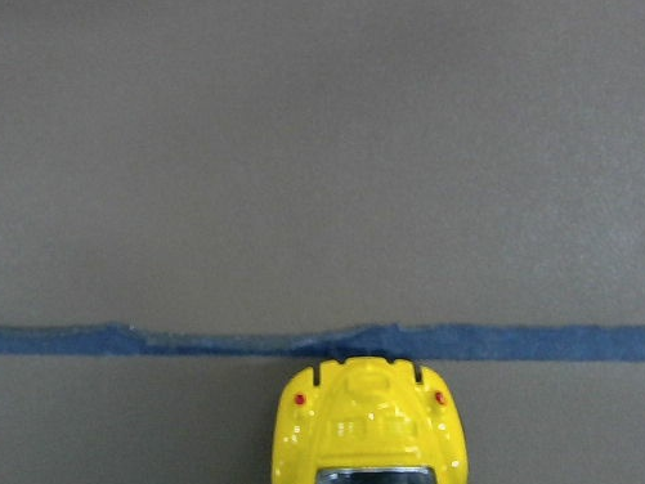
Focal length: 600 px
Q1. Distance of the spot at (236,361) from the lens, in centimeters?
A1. roughly 15.4cm

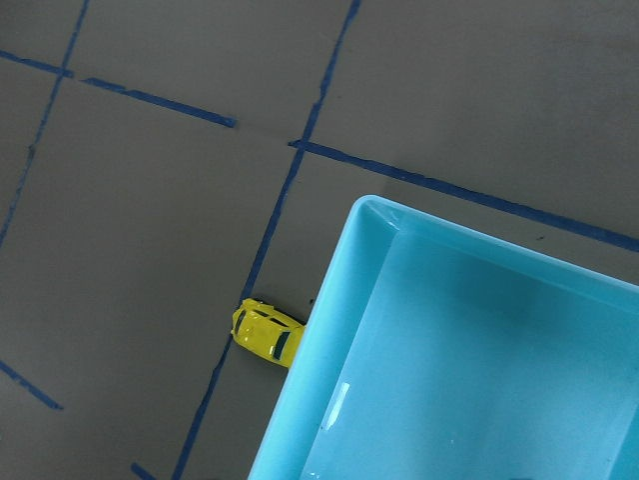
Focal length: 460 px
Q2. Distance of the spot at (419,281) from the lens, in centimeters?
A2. roughly 42.3cm

